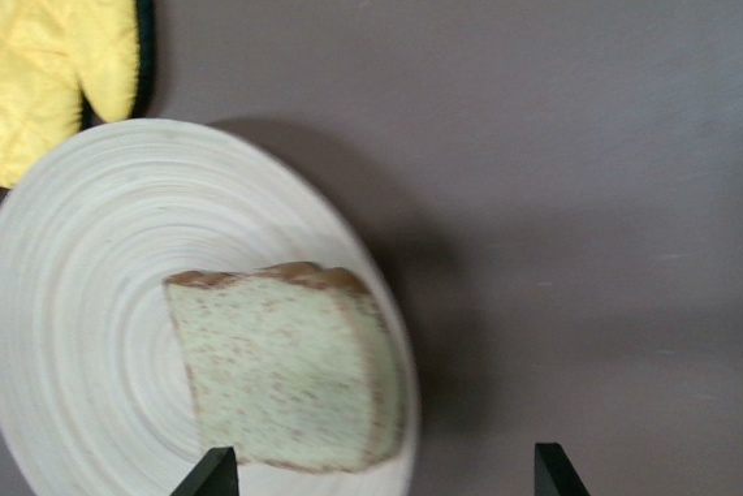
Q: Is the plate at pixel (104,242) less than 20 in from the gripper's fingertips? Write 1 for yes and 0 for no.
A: 1
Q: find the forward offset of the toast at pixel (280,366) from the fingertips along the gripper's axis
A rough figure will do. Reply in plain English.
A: About 4 in along the axis.
